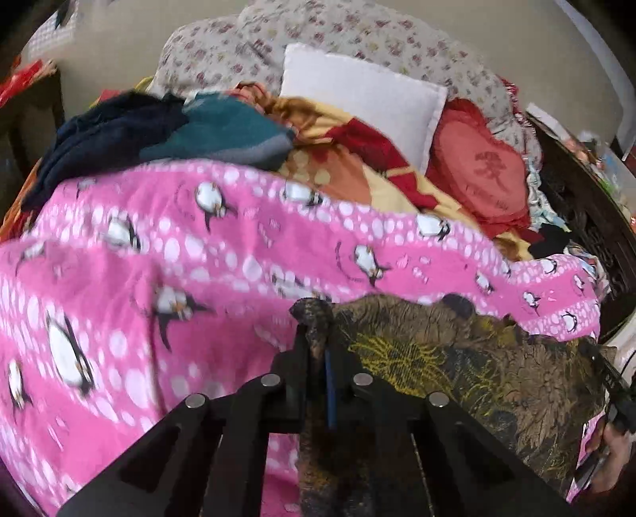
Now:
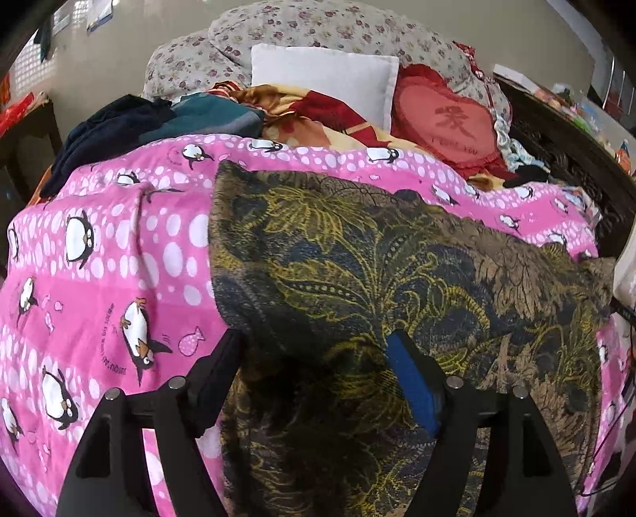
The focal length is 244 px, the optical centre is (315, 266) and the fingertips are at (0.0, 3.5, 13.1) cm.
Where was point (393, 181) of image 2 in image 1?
[442, 267]
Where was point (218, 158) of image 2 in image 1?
[244, 213]
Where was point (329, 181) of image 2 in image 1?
[400, 308]
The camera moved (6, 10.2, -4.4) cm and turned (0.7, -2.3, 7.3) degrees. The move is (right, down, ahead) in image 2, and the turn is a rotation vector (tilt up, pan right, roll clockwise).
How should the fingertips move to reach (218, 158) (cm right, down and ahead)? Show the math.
In image 1: (244, 213)
Lens distortion: too large to triangulate
Depth by eye ≈ 28.4 cm
Right of the camera ≈ -12.9 cm
Down from the camera ≈ -14.5 cm
From the fingertips = (right, down, depth) - fingertips = (-12.9, -14.5, 28.4) - (0.0, 3.5, 13.1) = (-12.9, -18.0, 15.3) cm
Is that point where the fingertips would close? no
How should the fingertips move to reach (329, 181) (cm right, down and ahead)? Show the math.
In image 1: (400, 308)
Lens distortion: small
Corrected for the turn = (400, 308) rotated by (-0.7, 2.3, -7.3) degrees = (416, 300)
Shift in y = 300 - 181 = 119 px
Pixels from centre = 300 - 266 = 34 px
Depth = (focal length * move down - pixels from centre * move ahead) / shift = (244 * 10.2 - 34 * (-4.4)) / 119 = (2488.8 - (-149.6)) / 119 = 2638.4 / 119 = 22.2 cm
Right of the camera ≈ 1.3 cm
Down from the camera ≈ -8.1 cm
From the fingertips = (right, down, depth) - fingertips = (1.3, -8.1, 22.2) - (0.0, 3.5, 13.1) = (1.3, -11.6, 9.1) cm
Is that point where the fingertips would close? no
